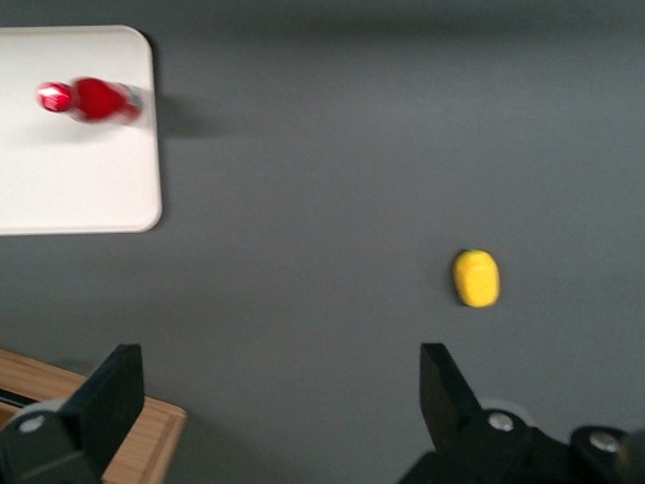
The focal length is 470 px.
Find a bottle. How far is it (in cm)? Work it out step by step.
Location: (88, 98)
Opposite edges: (88, 122), (90, 77)
Span in pixels = √((90 − 88)² + (122 − 77)²) = 45 px
Actual span ≈ 4.5 cm
Depth = focal length × actual span ÷ span in pixels = 470 × 4.5 ÷ 45 = 47.0 cm
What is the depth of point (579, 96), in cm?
63.3
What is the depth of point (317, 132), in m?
0.629
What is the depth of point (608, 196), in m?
0.653
